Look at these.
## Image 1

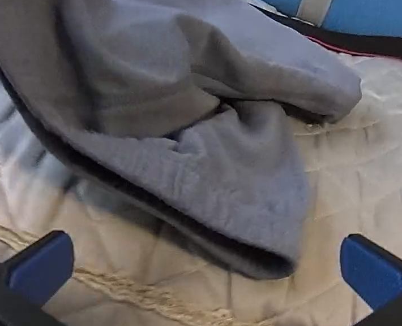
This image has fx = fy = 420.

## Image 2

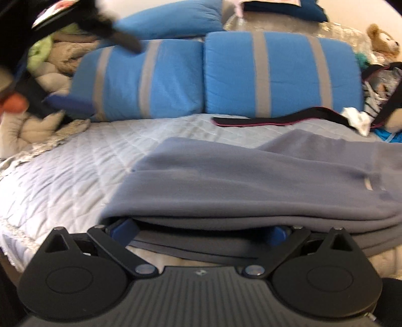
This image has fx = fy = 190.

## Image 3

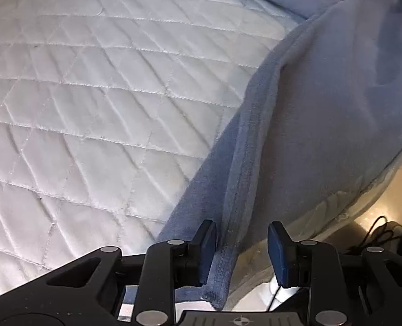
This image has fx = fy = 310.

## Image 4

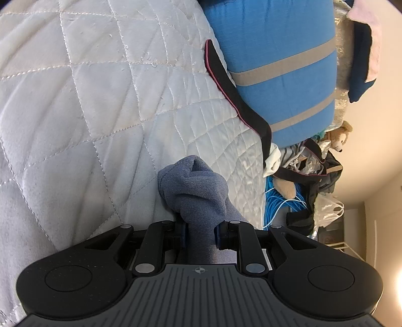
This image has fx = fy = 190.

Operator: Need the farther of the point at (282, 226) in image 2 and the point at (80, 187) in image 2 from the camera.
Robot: the point at (80, 187) in image 2
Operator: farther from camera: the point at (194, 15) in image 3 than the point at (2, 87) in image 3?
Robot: yes
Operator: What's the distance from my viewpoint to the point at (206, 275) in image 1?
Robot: 7.9 inches
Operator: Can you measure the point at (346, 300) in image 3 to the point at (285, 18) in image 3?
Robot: 11.2 inches
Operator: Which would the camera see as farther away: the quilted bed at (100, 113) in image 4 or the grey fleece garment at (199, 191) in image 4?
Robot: the grey fleece garment
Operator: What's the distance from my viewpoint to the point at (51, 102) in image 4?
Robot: 2.5 inches
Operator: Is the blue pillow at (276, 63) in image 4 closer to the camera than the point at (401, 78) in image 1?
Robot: yes
